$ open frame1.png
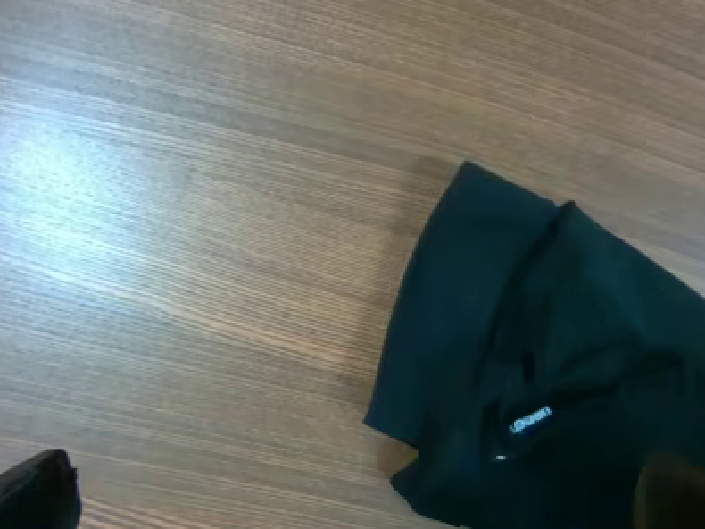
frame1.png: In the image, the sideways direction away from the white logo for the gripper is left.
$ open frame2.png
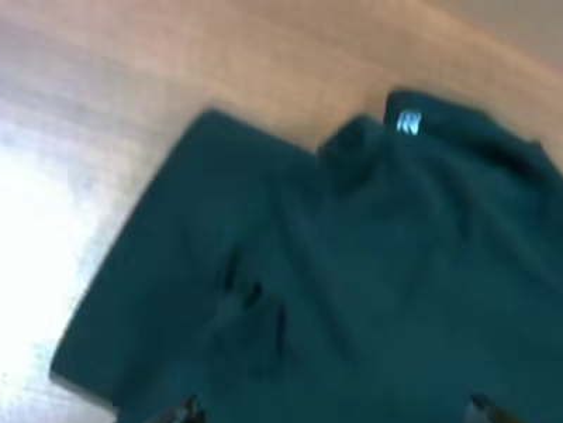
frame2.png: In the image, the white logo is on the right.
